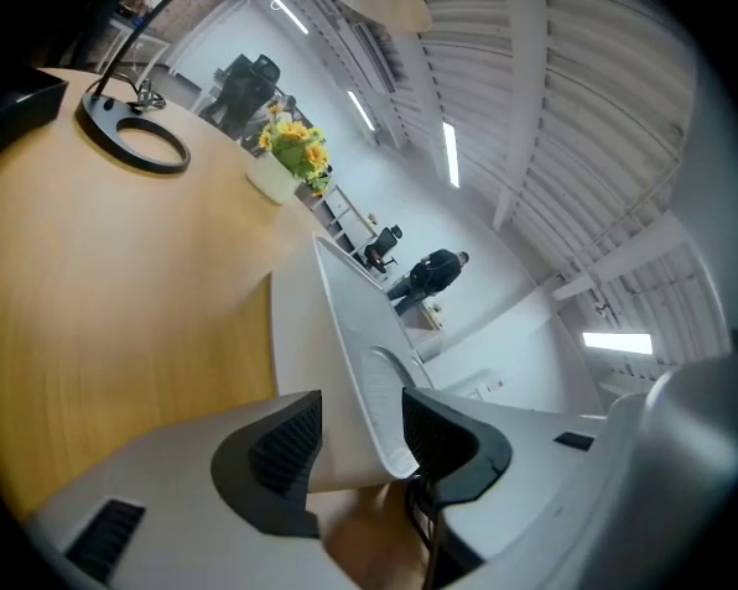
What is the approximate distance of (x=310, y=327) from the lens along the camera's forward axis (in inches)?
5.61

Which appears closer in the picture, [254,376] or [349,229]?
[254,376]

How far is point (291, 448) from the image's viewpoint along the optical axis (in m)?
0.070

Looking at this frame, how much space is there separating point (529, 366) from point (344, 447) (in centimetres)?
371.9

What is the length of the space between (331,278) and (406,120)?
488.4 centimetres

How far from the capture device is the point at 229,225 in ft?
0.671

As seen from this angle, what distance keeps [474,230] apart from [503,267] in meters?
0.887

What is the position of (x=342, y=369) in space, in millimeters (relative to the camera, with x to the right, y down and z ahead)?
(-17, 47, 114)

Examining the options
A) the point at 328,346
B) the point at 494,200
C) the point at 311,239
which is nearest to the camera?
the point at 328,346

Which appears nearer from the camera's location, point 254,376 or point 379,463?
point 379,463

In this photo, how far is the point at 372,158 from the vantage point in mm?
4330

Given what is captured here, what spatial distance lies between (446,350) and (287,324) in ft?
11.230

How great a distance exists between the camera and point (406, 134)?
3.628 meters

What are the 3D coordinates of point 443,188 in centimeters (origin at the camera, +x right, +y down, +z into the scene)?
(161.2, -228.3, 354.9)

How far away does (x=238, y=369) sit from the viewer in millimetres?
123

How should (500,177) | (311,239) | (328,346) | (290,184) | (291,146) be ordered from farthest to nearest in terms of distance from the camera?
(500,177) → (290,184) → (291,146) → (311,239) → (328,346)

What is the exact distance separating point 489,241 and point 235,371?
3.964 metres

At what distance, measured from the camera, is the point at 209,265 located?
0.150 m

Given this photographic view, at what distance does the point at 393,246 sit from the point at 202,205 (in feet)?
12.306

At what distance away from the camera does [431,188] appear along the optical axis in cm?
366.1

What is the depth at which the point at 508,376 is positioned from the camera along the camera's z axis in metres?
2.562

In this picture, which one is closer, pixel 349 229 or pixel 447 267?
pixel 447 267

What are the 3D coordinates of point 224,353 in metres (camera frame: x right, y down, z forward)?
(-0.111, 0.045, 0.120)
